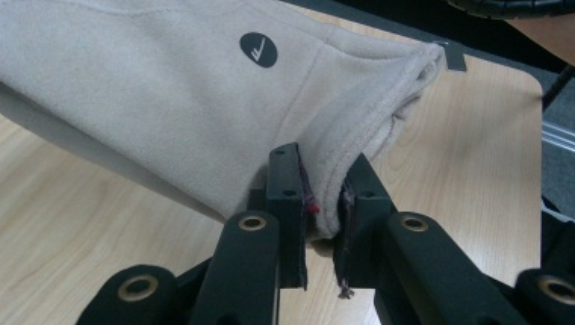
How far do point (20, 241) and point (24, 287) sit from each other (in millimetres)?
39

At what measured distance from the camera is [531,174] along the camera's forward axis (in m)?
0.30

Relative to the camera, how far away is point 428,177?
0.29 metres

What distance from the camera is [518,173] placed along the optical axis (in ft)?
0.98

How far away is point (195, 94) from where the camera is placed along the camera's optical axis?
11.5 cm

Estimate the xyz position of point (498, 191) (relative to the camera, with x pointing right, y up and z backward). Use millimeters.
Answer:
(185, -25, -288)

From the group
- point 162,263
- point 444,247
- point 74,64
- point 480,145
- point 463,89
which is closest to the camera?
point 444,247

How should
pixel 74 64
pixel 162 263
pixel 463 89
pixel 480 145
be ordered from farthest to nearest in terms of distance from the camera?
1. pixel 463 89
2. pixel 480 145
3. pixel 162 263
4. pixel 74 64

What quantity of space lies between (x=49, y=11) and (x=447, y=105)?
0.34 metres

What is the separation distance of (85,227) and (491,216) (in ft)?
1.08

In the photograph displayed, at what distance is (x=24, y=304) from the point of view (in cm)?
22.5

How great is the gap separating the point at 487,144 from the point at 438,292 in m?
0.31

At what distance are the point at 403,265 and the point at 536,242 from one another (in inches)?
10.68

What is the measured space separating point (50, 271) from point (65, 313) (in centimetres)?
3.6

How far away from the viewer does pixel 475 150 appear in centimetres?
31.2

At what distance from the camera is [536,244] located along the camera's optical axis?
0.26 meters

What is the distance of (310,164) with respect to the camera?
0.09 metres

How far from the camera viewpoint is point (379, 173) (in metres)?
0.29

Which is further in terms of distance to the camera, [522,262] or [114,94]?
[522,262]

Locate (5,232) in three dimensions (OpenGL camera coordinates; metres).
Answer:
(-0.221, -0.055, -0.253)

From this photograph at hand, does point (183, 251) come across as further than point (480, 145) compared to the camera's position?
No

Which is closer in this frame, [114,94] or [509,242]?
[114,94]

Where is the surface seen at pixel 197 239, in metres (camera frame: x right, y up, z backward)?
(-0.070, -0.060, -0.256)
